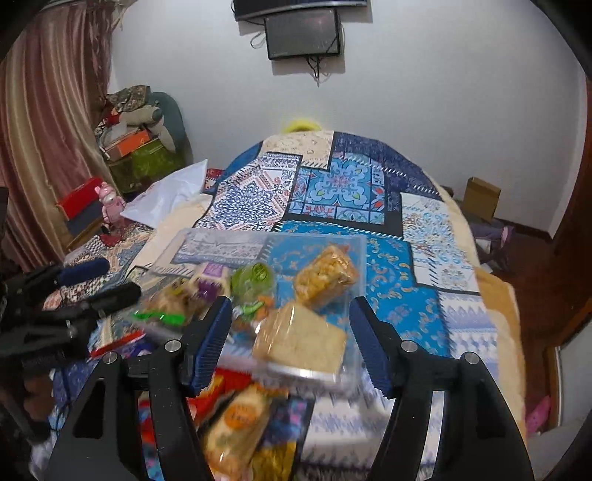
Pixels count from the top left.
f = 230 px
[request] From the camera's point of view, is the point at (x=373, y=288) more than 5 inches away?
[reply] yes
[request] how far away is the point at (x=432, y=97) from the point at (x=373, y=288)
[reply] Roughly 122.4 centimetres in a straight line.
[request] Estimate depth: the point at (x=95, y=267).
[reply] Somewhere near 15.5 centimetres.
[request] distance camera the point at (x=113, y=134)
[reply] I'd say 106.9 centimetres.
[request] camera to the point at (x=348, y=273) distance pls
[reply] Estimated at 22.3 centimetres.
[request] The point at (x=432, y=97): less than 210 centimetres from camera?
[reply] yes
